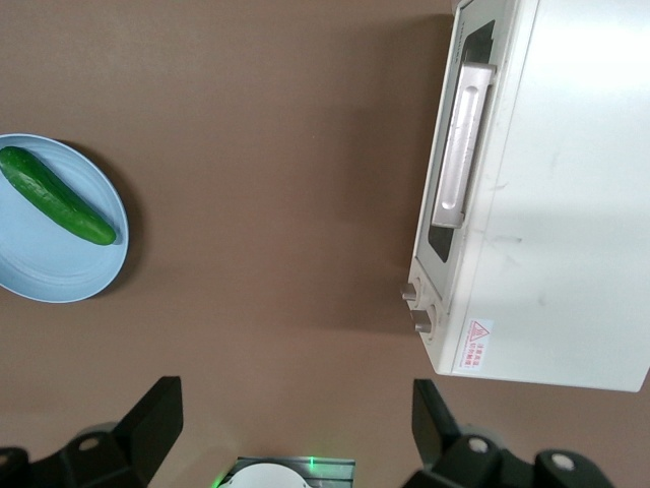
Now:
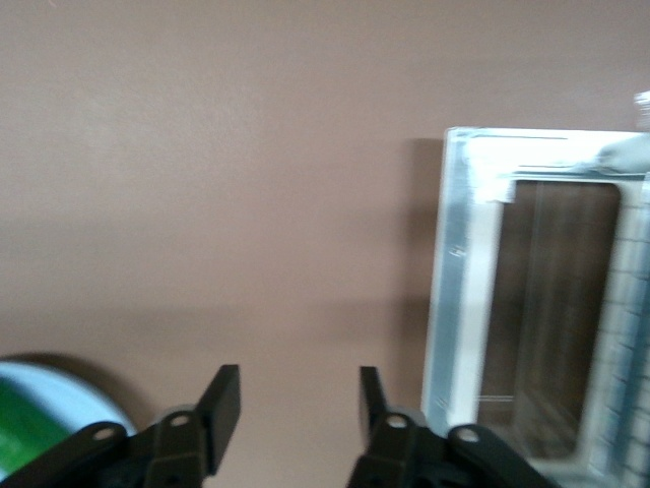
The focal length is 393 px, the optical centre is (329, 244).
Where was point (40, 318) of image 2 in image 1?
[53, 114]
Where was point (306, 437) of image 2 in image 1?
[227, 215]
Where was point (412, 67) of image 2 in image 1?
out of view
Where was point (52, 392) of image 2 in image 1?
[61, 164]
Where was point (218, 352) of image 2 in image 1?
[171, 148]
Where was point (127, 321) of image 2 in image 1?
[111, 121]
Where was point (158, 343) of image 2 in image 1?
[131, 138]
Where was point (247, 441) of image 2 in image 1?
[188, 214]
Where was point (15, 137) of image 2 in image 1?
out of view
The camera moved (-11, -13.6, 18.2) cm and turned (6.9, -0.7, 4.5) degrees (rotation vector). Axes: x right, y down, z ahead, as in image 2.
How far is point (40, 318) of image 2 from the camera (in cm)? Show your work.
Match in image 1: (53, 114)
Lens distortion: small
Corrected for the turn = (53, 114) rotated by (-6.9, 0.7, -4.5) degrees = (61, 186)
Shift in y = 186 - 318 = -132 px
Pixels from centre = 186 - 244 = -58 px
Depth = (focal length × move down - pixels from centre × move ahead) / shift = (393 × (-13.6) - (-58) × 18.2) / (-132) = (-5344.8 - (-1055.6)) / (-132) = -4289.2 / (-132) = 32.5 cm
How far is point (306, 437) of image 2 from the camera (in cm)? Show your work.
Match in image 1: (227, 215)
Lens distortion: small
Corrected for the turn = (227, 215) rotated by (-6.9, 0.7, -4.5) degrees = (232, 270)
Shift in y = 270 - 437 = -167 px
Pixels from centre = 270 - 244 = 26 px
Depth = (focal length × move down - pixels from centre × move ahead) / shift = (393 × (-13.6) - 26 × 18.2) / (-167) = (-5344.8 - 473.2) / (-167) = -5818 / (-167) = 34.8 cm
